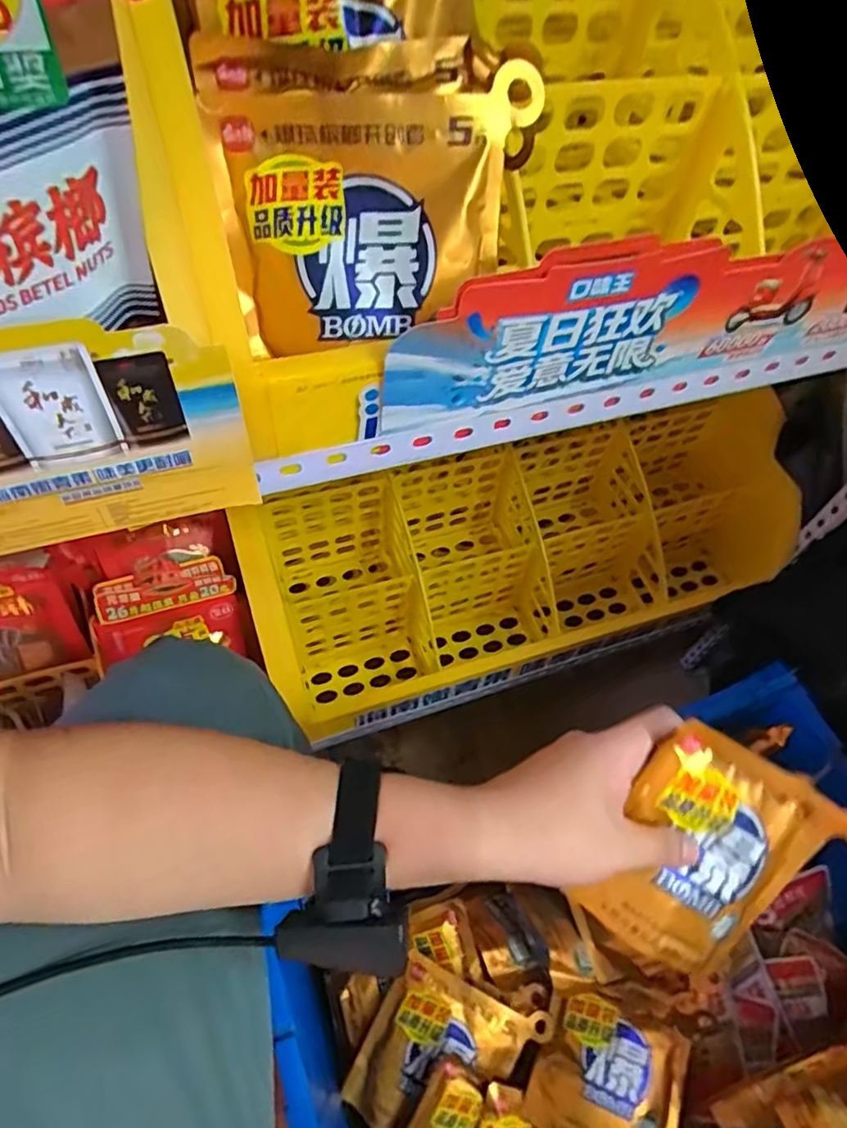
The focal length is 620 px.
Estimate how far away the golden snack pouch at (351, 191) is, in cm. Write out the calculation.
Endpoints: (198, 98), (545, 98)
Real size ≈ 16.1 cm
Apparent size = 545 - 198 = 347 px
Distance from the camera = focal length * real size / apparent size = 620 * 16.1 / 347 = 28.8 cm
